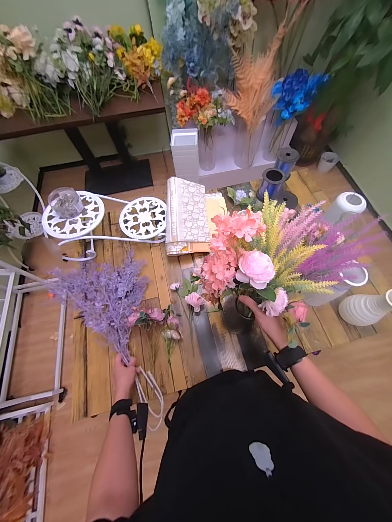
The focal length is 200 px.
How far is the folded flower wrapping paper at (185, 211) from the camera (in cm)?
83.2
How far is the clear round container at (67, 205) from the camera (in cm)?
71.2
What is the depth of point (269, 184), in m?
0.768
